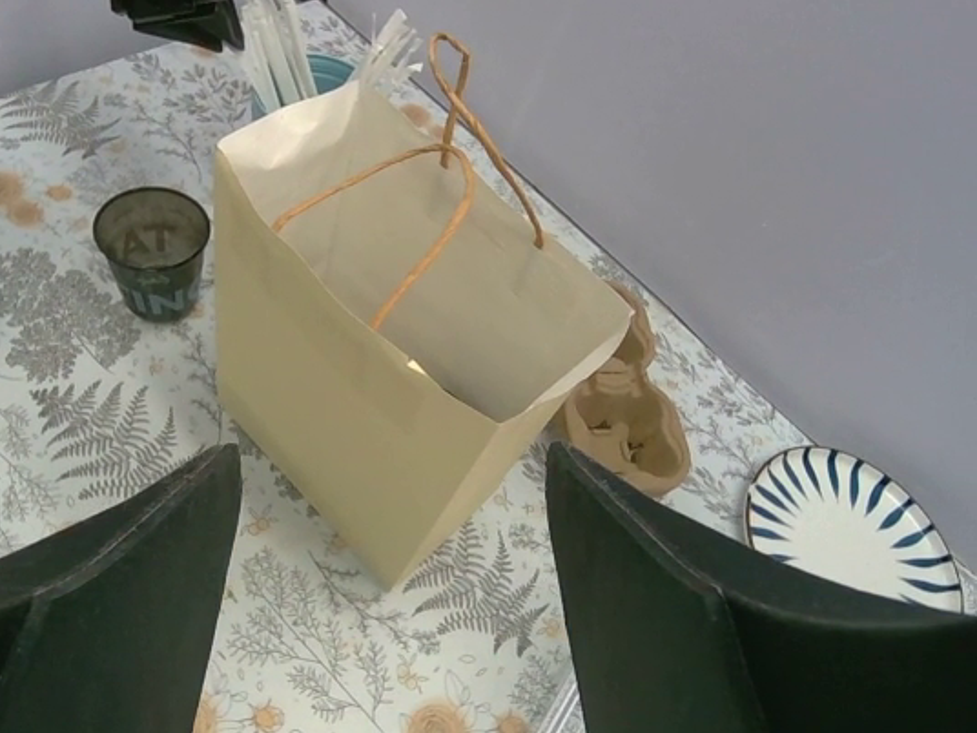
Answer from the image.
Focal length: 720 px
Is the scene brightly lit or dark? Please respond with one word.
Bright
Determine whether the cup at x=152, y=252 is wider than 20 cm. Yes or no?
no
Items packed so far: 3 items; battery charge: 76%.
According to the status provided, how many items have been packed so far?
According to the status, 3 items have been packed so far.
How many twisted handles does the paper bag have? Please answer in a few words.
Two handles
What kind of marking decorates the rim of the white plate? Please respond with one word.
Stripes
